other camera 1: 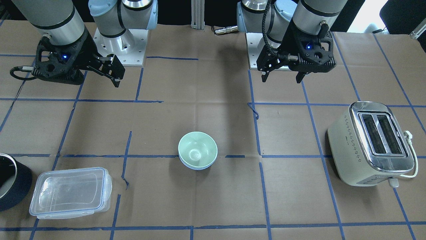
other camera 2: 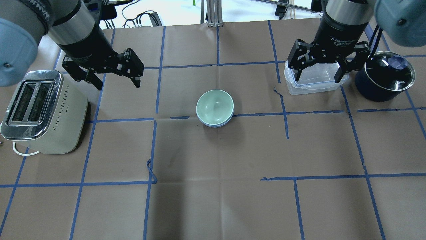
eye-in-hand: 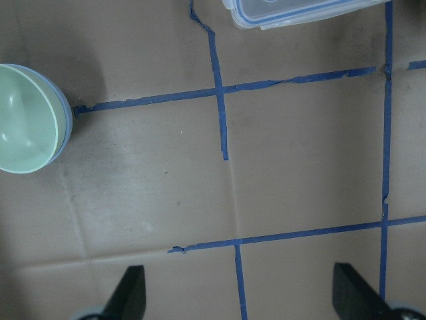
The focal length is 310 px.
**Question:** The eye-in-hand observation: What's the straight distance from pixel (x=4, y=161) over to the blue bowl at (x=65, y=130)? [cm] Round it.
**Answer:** Approximately 11cm

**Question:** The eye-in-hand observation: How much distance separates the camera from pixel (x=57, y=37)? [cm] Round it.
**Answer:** Approximately 41cm

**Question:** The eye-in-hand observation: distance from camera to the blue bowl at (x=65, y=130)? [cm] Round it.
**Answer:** Approximately 39cm

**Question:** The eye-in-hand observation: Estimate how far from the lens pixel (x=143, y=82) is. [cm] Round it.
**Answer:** Approximately 42cm

